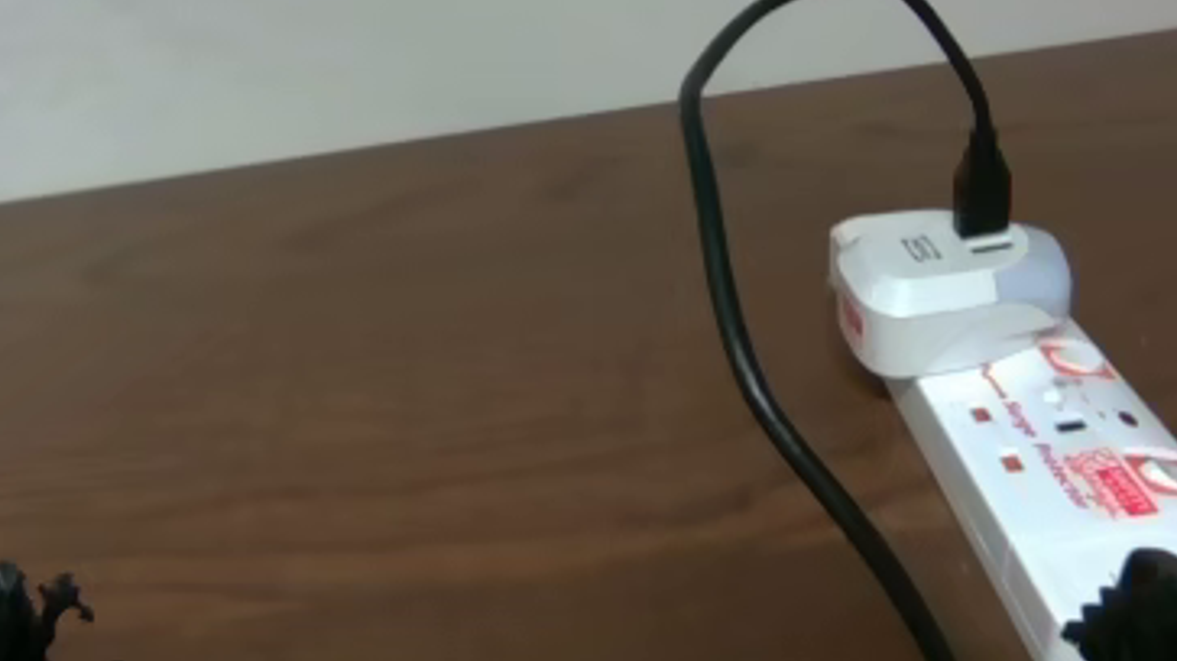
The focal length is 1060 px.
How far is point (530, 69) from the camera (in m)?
0.610
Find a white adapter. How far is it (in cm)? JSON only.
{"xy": [945, 299], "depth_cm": 33.0}
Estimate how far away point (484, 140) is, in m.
0.625
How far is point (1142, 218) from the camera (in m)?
0.447
